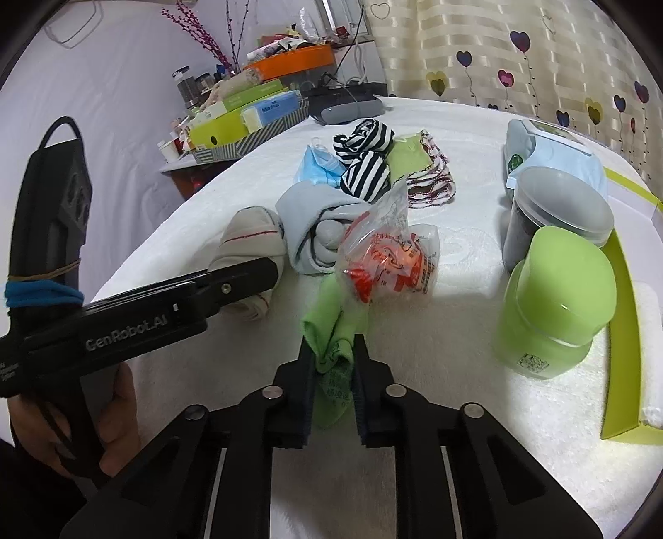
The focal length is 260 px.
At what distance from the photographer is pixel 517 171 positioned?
5.59 inches

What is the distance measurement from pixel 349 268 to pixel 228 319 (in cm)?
10.1

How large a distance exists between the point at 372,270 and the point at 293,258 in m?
0.068

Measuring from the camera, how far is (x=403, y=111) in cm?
41.0

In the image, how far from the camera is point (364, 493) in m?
0.083

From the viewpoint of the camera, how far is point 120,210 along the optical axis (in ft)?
2.572

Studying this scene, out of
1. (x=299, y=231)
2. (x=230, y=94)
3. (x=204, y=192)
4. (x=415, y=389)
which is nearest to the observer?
(x=415, y=389)

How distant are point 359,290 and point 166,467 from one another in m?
0.106

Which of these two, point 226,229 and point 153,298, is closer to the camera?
point 153,298

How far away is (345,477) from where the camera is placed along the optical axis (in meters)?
0.090

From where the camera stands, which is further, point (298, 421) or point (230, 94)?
point (230, 94)

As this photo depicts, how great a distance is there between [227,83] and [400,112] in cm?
51.5

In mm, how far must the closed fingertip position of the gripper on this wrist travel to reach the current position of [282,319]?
44

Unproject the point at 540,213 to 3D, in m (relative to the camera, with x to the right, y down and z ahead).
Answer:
(0.106, -0.032, 0.092)

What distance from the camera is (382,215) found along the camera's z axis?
0.117 metres

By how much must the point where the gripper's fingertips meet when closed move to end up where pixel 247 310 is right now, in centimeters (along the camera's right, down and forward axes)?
(-5.0, -1.7, 1.7)

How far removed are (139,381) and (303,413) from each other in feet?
0.556

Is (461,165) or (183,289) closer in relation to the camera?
(183,289)

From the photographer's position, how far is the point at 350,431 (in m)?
0.105

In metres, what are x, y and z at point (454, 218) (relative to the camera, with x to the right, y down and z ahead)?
(0.099, -0.048, 0.183)

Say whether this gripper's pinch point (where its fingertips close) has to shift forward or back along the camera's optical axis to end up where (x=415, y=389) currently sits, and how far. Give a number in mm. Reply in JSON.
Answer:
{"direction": "back", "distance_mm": 18}

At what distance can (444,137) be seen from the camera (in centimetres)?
29.3

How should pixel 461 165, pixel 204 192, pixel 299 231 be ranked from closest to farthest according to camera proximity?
pixel 299 231, pixel 461 165, pixel 204 192

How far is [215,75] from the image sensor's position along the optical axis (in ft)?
2.753

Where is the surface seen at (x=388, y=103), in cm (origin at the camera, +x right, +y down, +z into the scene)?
(13.1, -39.4, 46.6)

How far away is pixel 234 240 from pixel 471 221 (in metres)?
0.176

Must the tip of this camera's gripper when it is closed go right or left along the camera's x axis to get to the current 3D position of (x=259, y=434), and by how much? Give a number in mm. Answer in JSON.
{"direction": "left", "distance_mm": 20}
